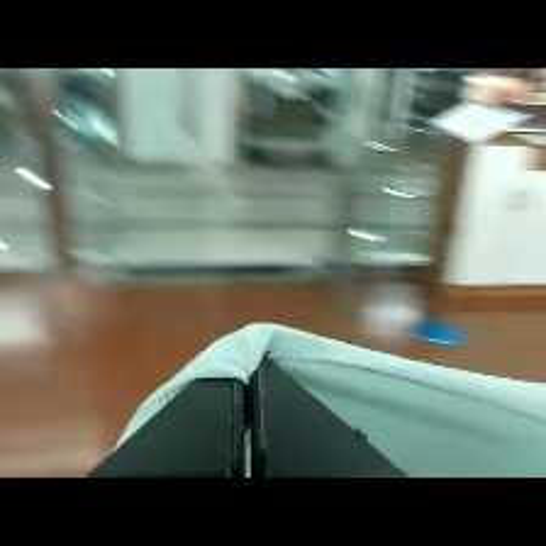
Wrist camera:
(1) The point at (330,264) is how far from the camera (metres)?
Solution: Approx. 3.00 m
